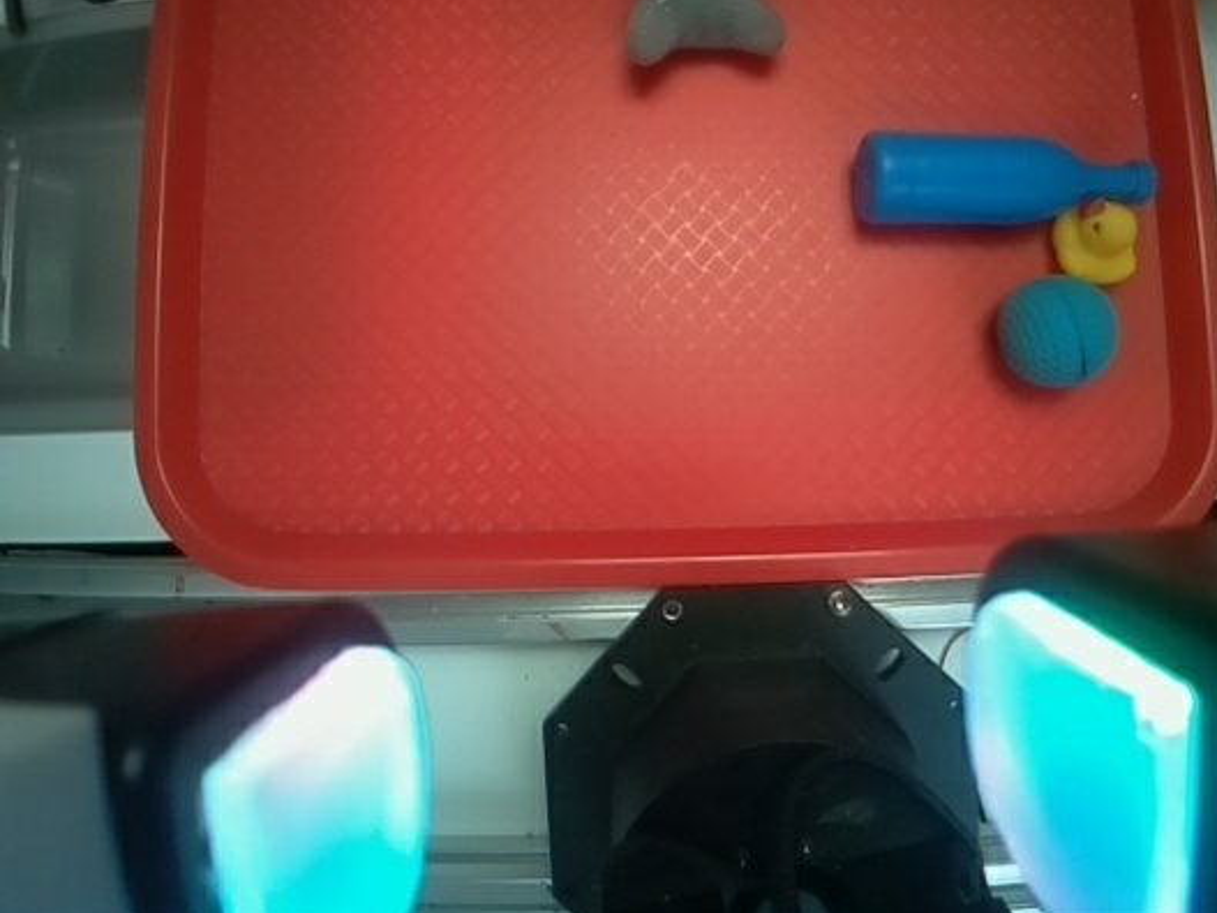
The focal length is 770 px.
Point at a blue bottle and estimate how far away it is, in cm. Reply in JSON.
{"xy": [980, 179], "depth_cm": 27.1}
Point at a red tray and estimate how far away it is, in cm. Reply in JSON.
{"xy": [555, 322], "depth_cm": 29.3}
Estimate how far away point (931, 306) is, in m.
0.30
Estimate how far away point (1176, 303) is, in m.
0.29
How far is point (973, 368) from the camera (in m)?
0.30
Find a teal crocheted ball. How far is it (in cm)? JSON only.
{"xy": [1054, 327], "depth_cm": 25.8}
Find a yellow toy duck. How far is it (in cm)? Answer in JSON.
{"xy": [1100, 243], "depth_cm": 27.6}
